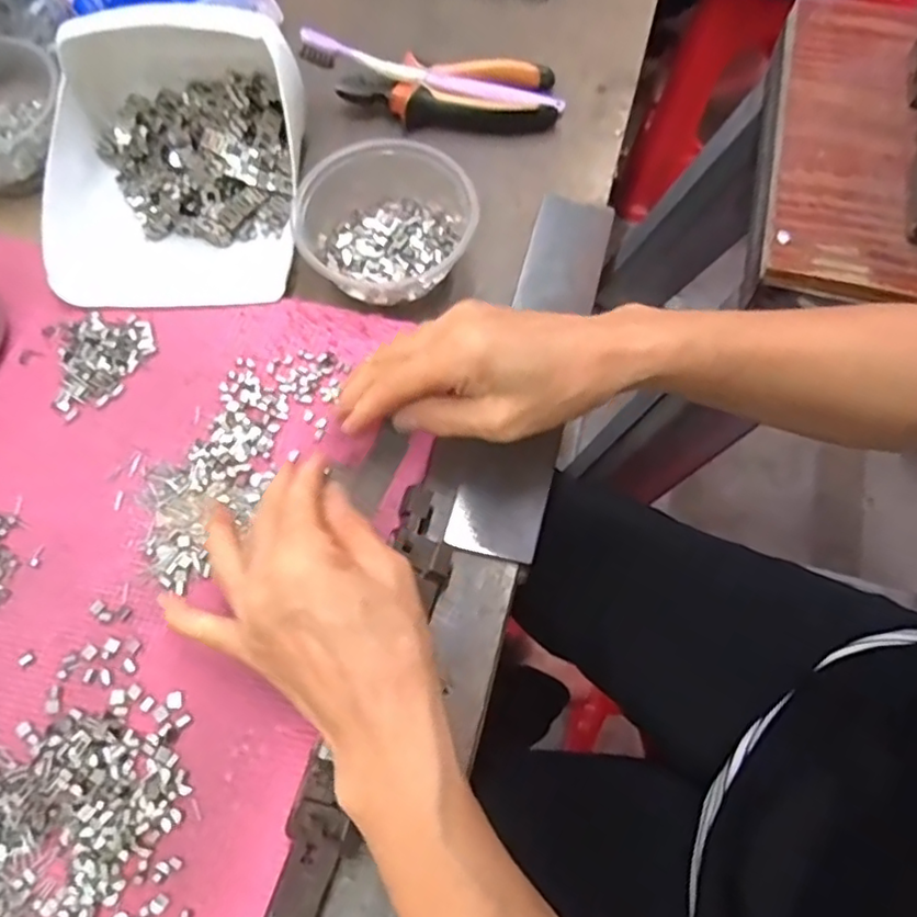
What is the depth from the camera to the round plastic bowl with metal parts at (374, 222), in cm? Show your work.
Edge pixels: (292, 219), (479, 219)
Actual span across the view ≈ 11.5 cm
Span in pixels = 479 - 292 = 187 px
Focal length ≈ 680 px
Depth = focal length * actual span / span in pixels = 680 * 11.5 / 187 = 41.8 cm
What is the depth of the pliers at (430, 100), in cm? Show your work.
Edge pixels: (334, 88), (552, 88)
Actual span across the view ≈ 15.5 cm
Span in pixels = 552 - 334 = 218 px
Depth = focal length * actual span / span in pixels = 680 * 15.5 / 218 = 48.3 cm
